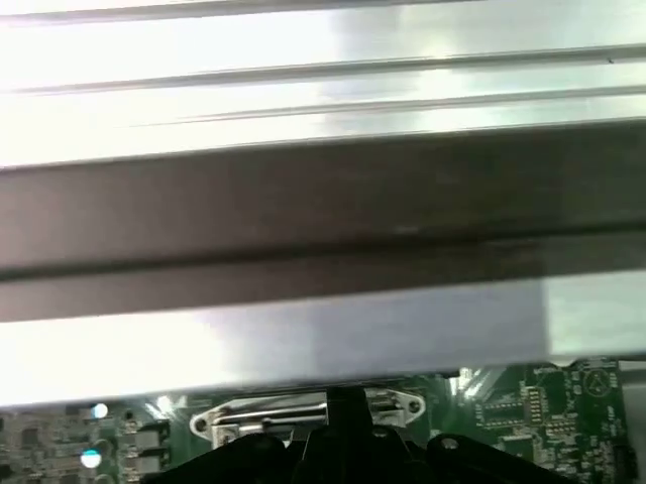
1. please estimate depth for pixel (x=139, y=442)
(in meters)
0.167 m
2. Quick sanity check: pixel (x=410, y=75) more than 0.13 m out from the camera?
yes
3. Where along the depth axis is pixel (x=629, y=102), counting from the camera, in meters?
0.212 m
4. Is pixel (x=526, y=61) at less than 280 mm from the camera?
yes
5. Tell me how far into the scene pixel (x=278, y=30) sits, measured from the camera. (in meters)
0.206 m
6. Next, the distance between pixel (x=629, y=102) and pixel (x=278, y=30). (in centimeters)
19.1 cm
